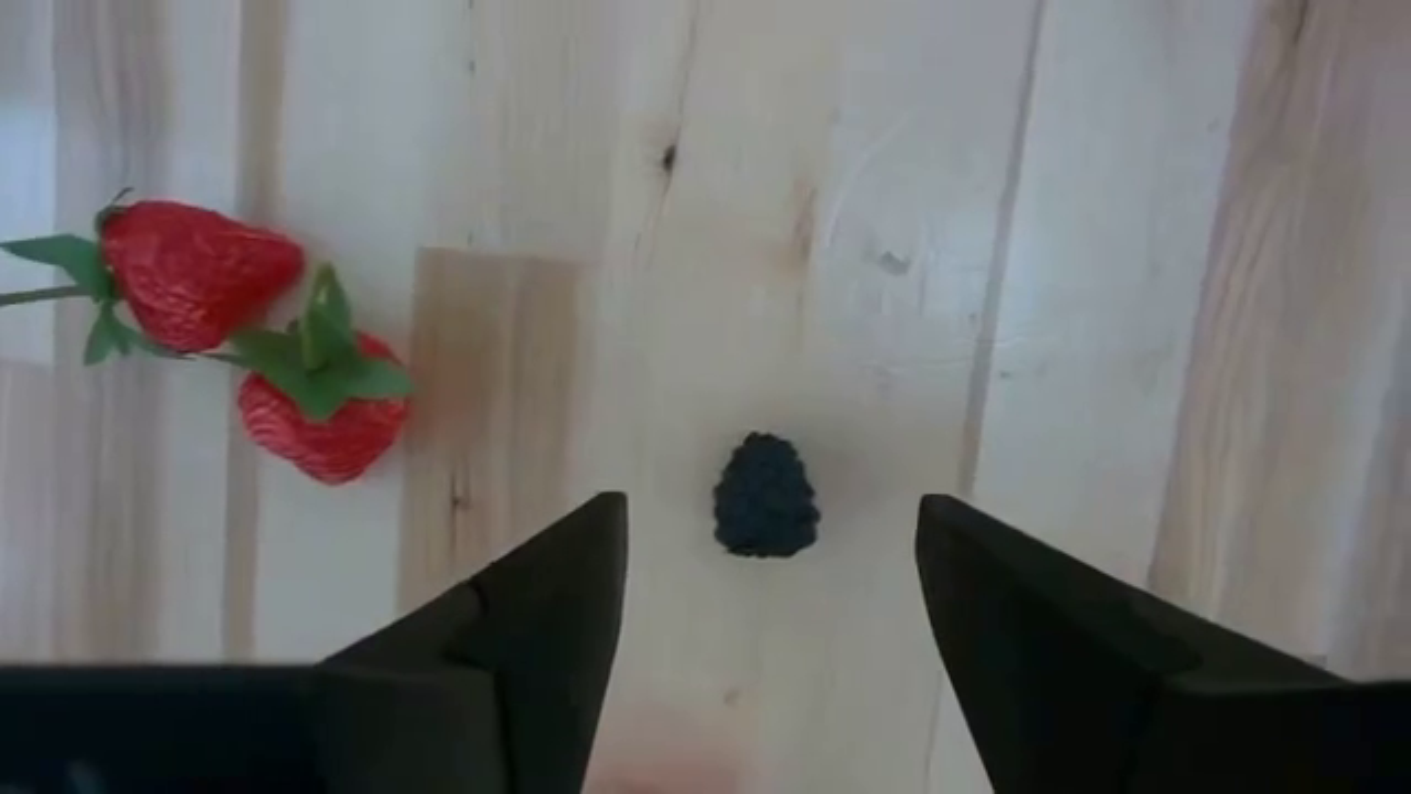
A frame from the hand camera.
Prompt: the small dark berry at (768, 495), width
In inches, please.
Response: Best guess: 0.9 inches.

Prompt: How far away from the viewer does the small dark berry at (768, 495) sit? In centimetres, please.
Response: 15.1 centimetres from the camera.

